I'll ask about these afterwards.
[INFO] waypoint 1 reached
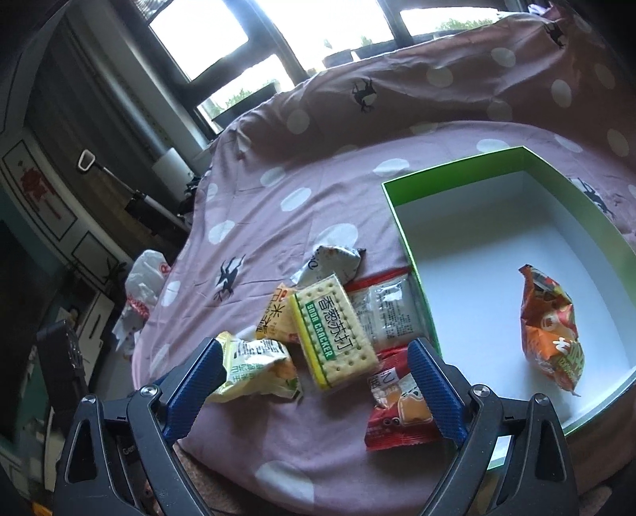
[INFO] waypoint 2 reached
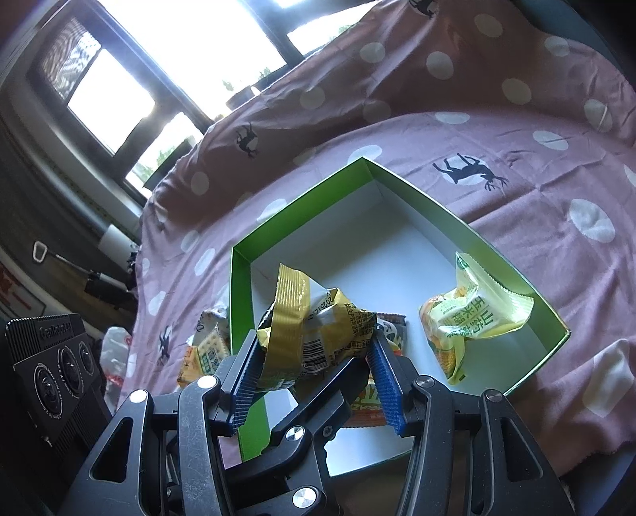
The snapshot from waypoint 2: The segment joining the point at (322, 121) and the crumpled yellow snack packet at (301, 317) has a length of 0.535 m.
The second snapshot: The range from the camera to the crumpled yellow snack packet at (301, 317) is 0.101 m.
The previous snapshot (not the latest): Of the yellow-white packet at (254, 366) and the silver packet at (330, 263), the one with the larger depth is the silver packet.
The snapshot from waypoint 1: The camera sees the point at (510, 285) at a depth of 0.179 m.
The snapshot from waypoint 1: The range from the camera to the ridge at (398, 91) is 0.435 m.
